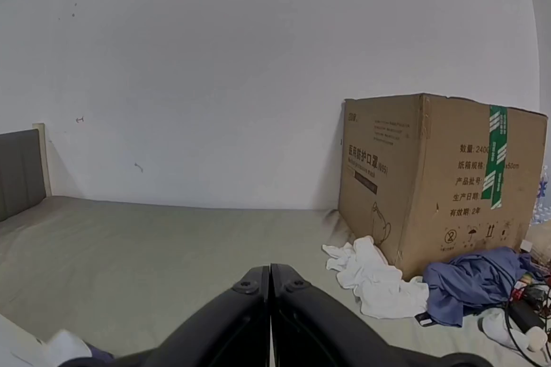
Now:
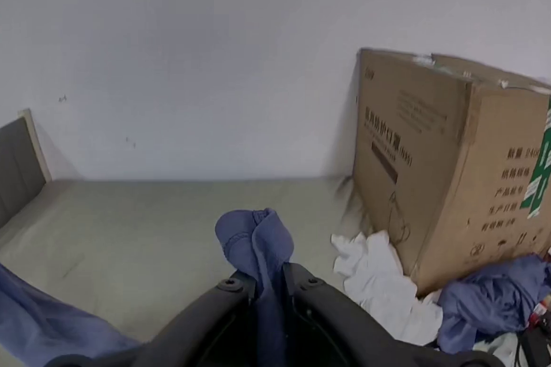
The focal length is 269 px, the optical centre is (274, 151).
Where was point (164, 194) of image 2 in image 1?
[166, 215]
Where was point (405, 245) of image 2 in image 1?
[388, 242]
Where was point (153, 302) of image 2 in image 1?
[159, 288]
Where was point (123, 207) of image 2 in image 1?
[127, 221]
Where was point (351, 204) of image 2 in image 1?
[338, 227]
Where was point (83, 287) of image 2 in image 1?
[86, 274]
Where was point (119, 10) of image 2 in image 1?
[146, 49]
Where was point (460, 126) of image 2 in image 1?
[418, 126]
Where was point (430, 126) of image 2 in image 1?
[398, 136]
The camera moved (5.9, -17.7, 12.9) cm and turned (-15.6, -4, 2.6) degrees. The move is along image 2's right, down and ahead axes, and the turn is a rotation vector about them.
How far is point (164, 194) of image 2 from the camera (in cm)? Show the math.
In image 1: (166, 215)
Lens distortion: too large to triangulate
Estimated depth ≈ 98.2 cm
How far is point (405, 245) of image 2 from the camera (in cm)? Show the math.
In image 1: (388, 242)
Lens distortion: too large to triangulate
Estimated depth ≈ 56.2 cm
